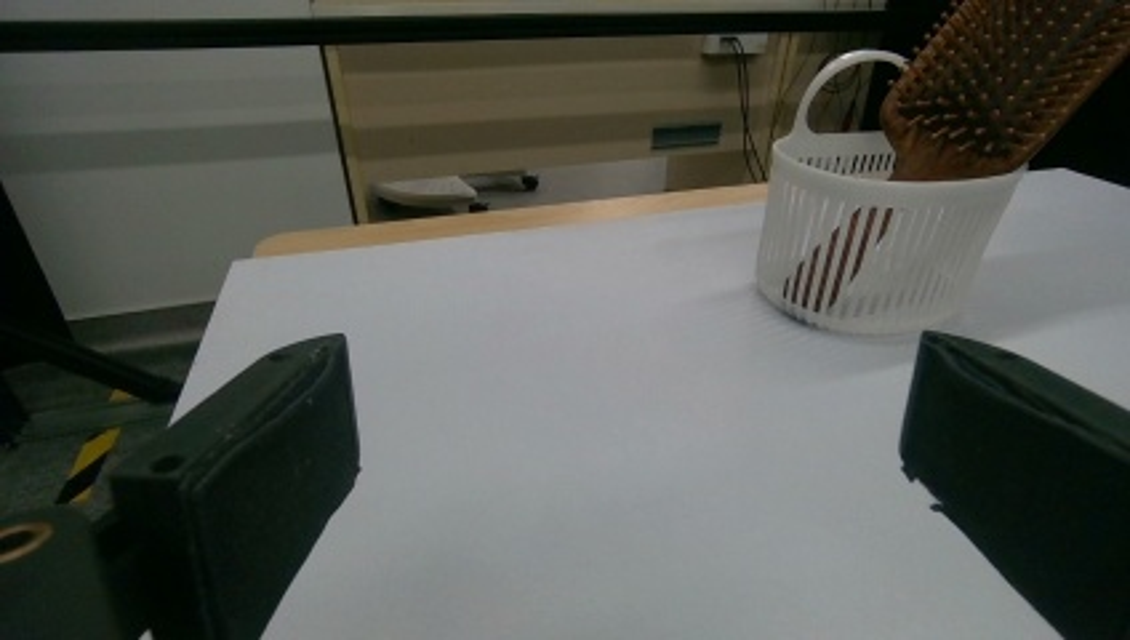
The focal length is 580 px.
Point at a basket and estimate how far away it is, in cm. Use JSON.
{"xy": [872, 244], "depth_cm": 30.2}
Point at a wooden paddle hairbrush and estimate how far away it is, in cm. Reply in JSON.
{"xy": [1019, 60], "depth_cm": 29.3}
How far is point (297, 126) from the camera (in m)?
1.27
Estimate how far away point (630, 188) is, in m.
2.14
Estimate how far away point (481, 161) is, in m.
1.48
